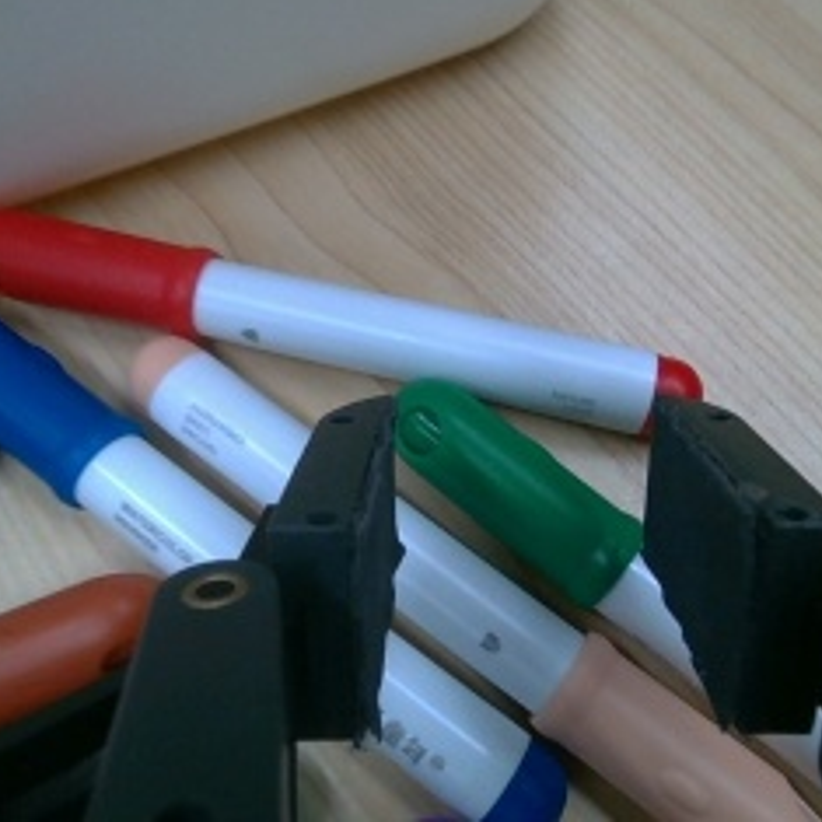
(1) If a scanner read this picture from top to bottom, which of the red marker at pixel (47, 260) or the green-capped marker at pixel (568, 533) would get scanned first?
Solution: the red marker
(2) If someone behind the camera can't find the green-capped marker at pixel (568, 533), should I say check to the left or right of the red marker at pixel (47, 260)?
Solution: right
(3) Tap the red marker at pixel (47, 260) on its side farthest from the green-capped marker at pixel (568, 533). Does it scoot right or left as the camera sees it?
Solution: right
